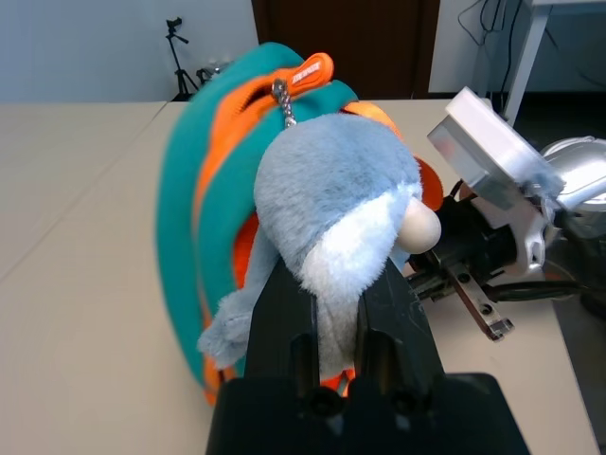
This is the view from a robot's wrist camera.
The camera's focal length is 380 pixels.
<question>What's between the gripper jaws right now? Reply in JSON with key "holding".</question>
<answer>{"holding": "grey and white plush toy"}</answer>
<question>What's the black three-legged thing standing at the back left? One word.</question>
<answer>Tripod</answer>
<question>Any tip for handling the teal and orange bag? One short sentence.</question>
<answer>Grip it gently by a fabric edge or strap, since it's soft and can fold or snag.</answer>
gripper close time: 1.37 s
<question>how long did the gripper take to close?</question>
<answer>1.37 s</answer>
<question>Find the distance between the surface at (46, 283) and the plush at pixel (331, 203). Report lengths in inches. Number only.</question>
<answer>17</answer>
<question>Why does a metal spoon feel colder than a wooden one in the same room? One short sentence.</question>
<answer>Metal conducts heat away from your hand faster than wood does.</answer>
